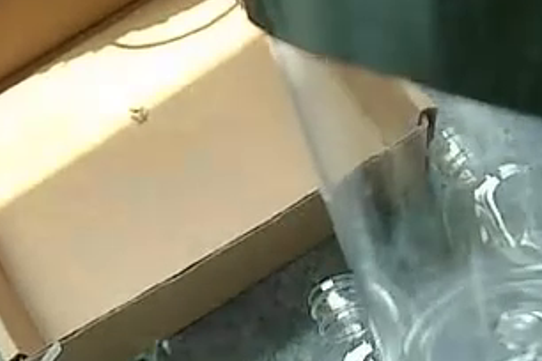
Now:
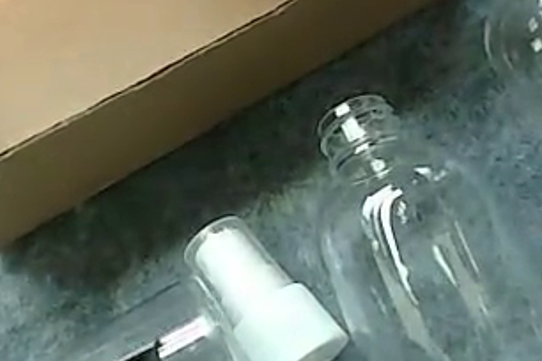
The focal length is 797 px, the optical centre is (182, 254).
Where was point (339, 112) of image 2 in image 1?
[324, 287]
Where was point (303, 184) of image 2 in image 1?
[301, 341]
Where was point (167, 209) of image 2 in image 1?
out of view
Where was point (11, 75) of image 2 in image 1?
[68, 260]
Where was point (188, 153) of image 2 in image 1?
[209, 318]
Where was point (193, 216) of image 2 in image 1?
out of view
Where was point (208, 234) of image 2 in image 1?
out of view
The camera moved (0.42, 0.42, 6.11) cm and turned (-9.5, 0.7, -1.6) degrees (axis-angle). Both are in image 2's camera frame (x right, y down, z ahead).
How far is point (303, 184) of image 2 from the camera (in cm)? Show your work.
Match in image 1: (301, 341)
Lens distortion: small
With the camera's turn undone = (301, 341) rotated by (9.5, -0.7, 1.6) degrees = (290, 212)
Disparity in y = 212 − 184 = 28 px
Pixels from centre = 212 − 254 = -42 px
Depth = (focal length × move down − pixels from centre × move ahead) ÷ disparity = (797 × 0.42 − (-42) × 6.11) ÷ 28 = (334.74 − (-256.62)) ÷ 28 = 591.36 ÷ 28 = 21.1 cm
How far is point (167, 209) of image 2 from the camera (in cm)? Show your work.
Match in image 1: out of view, so can't triangulate
Depth ≈ 21.5 cm
